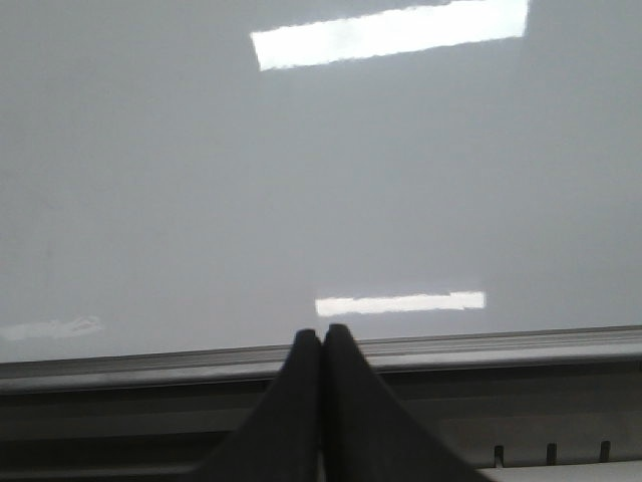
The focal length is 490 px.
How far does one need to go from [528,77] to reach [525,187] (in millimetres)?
78

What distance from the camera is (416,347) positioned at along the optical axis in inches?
12.63

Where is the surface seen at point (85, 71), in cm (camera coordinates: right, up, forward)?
(-19.0, 12.6, 39.4)

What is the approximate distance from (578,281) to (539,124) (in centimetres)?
10.8

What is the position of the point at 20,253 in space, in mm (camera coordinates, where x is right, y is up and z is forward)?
(-227, -17, 369)

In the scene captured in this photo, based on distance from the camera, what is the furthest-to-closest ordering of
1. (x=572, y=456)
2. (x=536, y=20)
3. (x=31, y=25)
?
(x=31, y=25), (x=572, y=456), (x=536, y=20)

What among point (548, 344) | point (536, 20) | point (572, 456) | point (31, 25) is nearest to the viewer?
point (548, 344)

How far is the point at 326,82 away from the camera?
363 millimetres

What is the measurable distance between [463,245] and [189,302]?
0.634ft

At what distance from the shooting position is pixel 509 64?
0.346 meters

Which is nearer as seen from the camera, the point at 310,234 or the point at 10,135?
the point at 310,234

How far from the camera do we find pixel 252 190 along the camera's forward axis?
0.355 metres

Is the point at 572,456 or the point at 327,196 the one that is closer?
the point at 327,196

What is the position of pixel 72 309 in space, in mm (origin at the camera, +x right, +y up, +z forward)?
(-181, -57, 355)

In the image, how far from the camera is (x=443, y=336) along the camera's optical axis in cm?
32.1

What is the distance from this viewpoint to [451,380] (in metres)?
0.324

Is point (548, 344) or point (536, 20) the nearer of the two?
point (548, 344)

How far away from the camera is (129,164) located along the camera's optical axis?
1.222ft

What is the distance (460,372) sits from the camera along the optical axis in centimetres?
31.8

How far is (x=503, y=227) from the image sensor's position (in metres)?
0.327

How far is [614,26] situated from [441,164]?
0.498ft

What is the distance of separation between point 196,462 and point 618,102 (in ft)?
1.356

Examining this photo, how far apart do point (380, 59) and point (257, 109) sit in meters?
0.098
